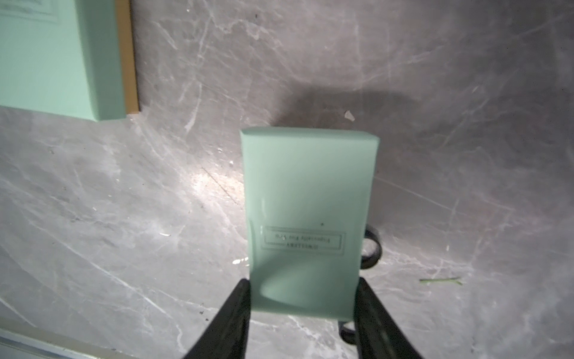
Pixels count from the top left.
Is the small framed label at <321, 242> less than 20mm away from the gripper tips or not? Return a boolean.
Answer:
False
